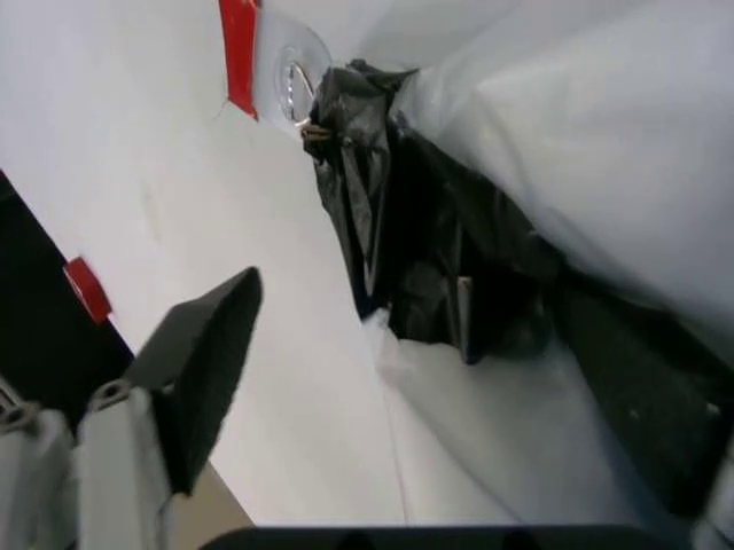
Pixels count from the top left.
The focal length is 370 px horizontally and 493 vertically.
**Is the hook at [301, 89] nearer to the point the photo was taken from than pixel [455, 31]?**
No

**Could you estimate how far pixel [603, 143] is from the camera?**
It's roughly 3.5 inches from the lens.

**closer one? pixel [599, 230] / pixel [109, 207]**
Pixel [599, 230], by the look of it.

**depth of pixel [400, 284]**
Around 5.1 inches.

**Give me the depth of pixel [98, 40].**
About 12.4 inches.

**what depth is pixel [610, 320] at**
Depth: 3.7 inches.

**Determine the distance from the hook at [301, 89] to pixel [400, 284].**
Straight line: 3.8 inches.

